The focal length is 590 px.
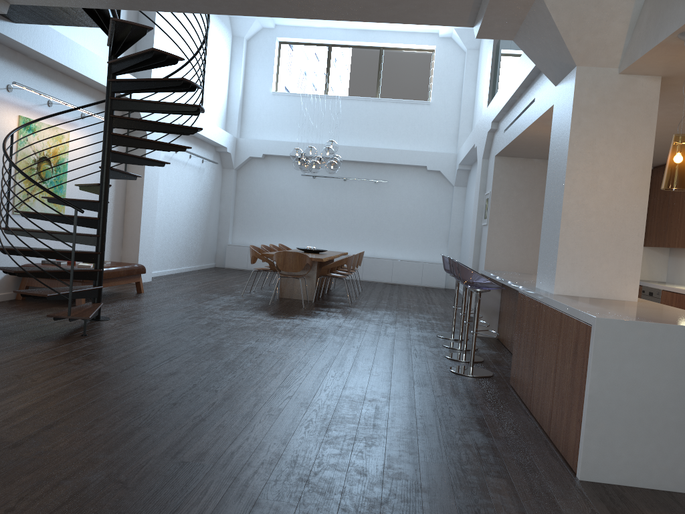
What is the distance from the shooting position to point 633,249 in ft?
14.3

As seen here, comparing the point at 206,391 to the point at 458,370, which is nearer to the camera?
the point at 206,391

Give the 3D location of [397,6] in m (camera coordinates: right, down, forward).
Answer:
(0.43, -1.97, 4.67)

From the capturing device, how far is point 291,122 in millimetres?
15342

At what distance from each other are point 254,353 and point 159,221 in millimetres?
6902

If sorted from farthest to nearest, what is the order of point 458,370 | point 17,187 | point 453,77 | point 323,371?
point 453,77, point 17,187, point 458,370, point 323,371

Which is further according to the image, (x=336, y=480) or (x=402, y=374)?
(x=402, y=374)

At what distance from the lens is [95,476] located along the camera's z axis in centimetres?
267

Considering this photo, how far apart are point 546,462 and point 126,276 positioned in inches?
267

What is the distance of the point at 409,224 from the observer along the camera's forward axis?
1512 centimetres

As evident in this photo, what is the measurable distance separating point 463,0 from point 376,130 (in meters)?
10.8

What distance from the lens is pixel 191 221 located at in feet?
43.9

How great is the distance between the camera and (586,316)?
10.5ft

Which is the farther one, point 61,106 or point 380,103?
point 380,103

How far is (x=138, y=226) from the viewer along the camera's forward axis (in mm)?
10130

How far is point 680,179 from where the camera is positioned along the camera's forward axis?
3416mm

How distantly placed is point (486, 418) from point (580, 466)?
0.99 meters

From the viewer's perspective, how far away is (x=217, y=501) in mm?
2523

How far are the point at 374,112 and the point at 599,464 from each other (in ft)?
42.5

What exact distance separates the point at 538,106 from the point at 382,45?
10040 mm

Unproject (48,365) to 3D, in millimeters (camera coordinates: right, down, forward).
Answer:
(-2205, 815, 4448)

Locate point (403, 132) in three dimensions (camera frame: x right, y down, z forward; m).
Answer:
(1.54, -3.15, 15.07)

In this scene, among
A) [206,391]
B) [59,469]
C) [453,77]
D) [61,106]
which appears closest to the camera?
[59,469]
